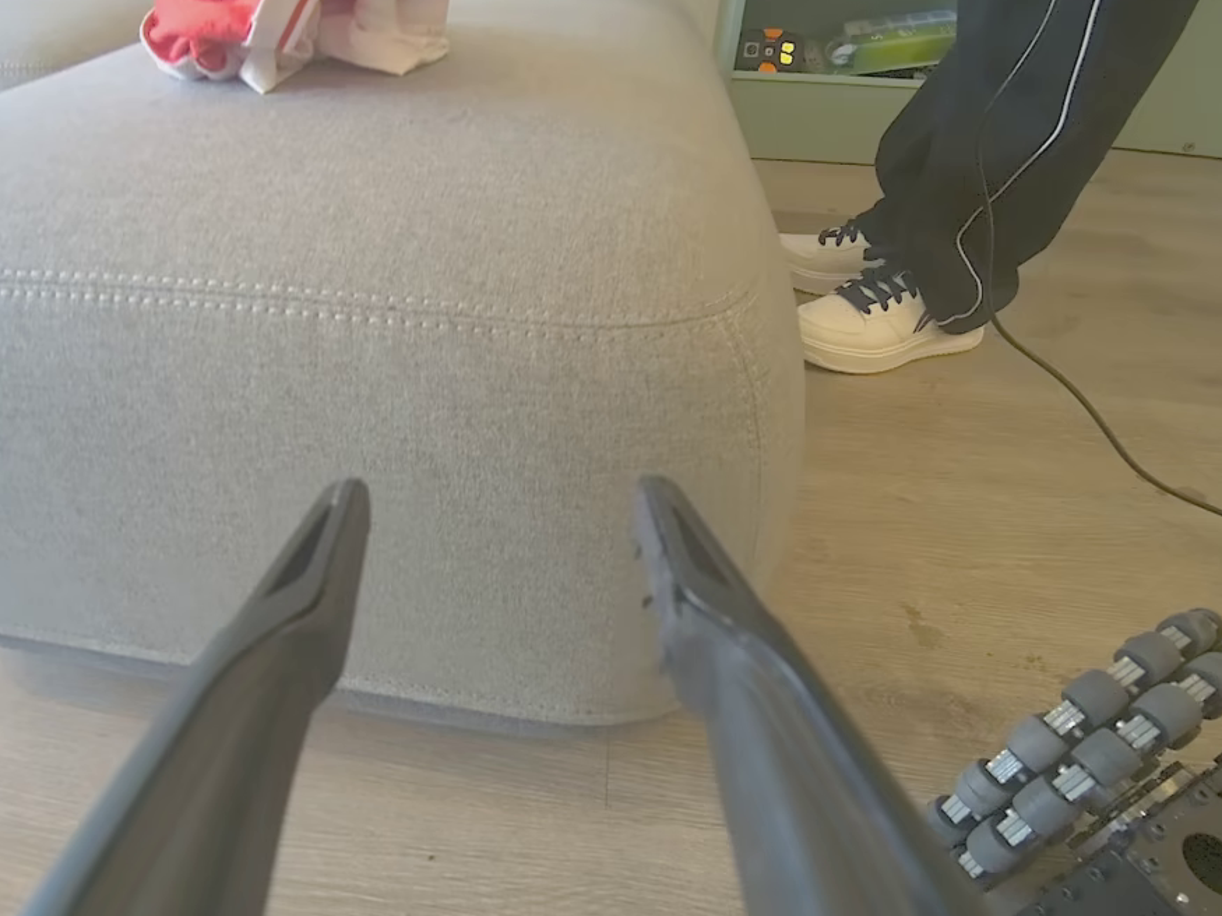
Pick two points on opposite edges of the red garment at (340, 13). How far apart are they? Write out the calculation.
Real size ≈ 15.9 cm
Edges: (150, 13), (444, 13)
Apparent size = 444 - 150 = 294 px
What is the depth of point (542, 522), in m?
0.27
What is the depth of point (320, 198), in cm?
28.0
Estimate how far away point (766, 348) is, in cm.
27.4
